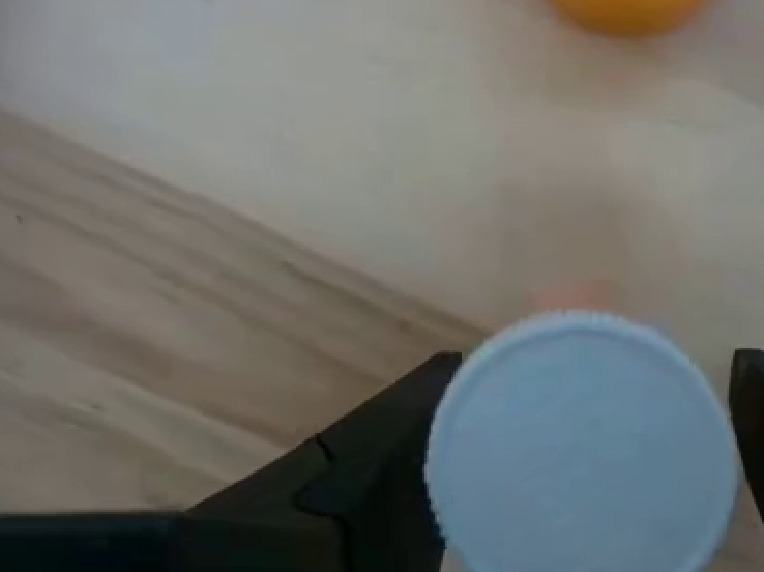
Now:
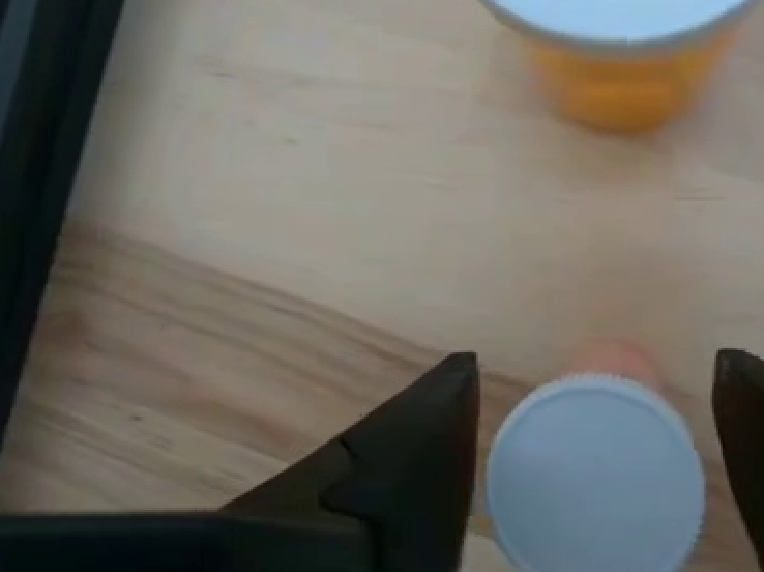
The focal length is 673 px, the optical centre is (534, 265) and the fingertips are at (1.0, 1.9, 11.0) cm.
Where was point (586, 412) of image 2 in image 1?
[577, 359]
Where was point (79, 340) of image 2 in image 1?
out of view
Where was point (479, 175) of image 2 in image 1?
[444, 69]
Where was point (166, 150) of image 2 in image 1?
out of view
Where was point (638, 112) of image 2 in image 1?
[645, 13]
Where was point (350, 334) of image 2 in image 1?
[259, 246]
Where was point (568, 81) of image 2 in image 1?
out of view
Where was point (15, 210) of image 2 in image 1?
out of view
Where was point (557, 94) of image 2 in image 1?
out of view
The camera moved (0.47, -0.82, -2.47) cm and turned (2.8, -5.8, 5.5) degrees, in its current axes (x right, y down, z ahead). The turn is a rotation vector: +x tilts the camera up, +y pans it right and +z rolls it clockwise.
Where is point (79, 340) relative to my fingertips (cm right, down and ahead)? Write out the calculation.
Match in image 1: out of view, so can't triangulate
Estimated depth ≈ 16.0 cm
Right of the camera = (x − centre x) × depth / focal length = (79 − 534) × 16.0 / 673 = -10.8 cm
Down from the camera = (y − centre y) × depth / focal length = (340 − 265) × 16.0 / 673 = 1.8 cm
From the fingertips = (right, down, depth) − fingertips = (-10.8, 1.8, 16.0) − (1.0, 1.9, 11.0) = (-11.8, -0.1, 5.0) cm
Between the fingers? no
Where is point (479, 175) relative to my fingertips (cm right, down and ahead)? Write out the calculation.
Match in image 1: (444, 69)
Lens distortion: small
Without the rotation = (444, 69) rotated by (-2.8, 5.8, -5.5) degrees = (497, 112)
Disparity in y = 112 − 175 = -63 px
Pixels from centre = 112 − 265 = -153 px
Depth = (focal length × move down − pixels from centre × move ahead) / disparity = (673 × (-0.82) − (-153) × (-2.47)) / (-63) = (-551.86 − 377.91) / (-63) = -929.77 / (-63) = 14.8 cm
Right of the camera = (x − centre x) × depth / focal length = (479 − 534) × 14.8 / 673 = -1.2 cm
Down from the camera = (y − centre y) × depth / focal length = (175 − 265) × 14.8 / 673 = -2.0 cm
From the fingertips = (right, down, depth) − fingertips = (-1.2, -2.0, 14.8) − (1.0, 1.9, 11.0) = (-2.2, -3.9, 3.8) cm
Between the fingers? no
